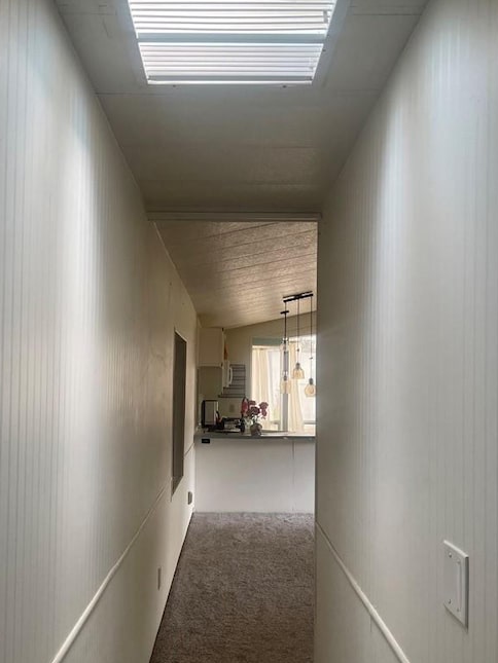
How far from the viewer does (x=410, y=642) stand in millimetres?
1165

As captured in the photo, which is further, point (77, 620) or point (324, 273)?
point (324, 273)

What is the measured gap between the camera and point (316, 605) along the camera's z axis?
2413 millimetres

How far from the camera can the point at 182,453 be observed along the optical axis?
452 centimetres

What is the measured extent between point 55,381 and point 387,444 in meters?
0.91

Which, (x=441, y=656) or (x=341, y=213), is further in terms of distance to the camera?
(x=341, y=213)

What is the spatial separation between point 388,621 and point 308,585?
270 cm

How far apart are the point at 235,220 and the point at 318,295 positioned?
57 centimetres

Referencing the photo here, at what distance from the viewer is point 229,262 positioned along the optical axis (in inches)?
151

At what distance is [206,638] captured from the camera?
9.48 feet

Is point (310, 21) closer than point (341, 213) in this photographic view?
Yes

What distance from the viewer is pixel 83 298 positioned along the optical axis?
55.3 inches

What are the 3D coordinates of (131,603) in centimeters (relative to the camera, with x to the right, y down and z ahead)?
(-51, 118, 206)

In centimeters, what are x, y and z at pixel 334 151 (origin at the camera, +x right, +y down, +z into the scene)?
(32, -67, 196)

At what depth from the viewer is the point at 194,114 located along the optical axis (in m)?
1.67

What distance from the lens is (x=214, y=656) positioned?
268 cm

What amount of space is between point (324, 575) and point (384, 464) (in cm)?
105

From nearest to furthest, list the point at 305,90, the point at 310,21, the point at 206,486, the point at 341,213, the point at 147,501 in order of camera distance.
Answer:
the point at 310,21 < the point at 305,90 < the point at 341,213 < the point at 147,501 < the point at 206,486

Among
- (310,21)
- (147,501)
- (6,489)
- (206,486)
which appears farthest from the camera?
(206,486)

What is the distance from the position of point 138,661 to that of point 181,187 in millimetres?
2202

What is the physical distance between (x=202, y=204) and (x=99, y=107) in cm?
97

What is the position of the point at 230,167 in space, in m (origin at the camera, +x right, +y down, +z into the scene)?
(-0.08, -0.66, 2.08)

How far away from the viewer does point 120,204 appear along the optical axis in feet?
6.37
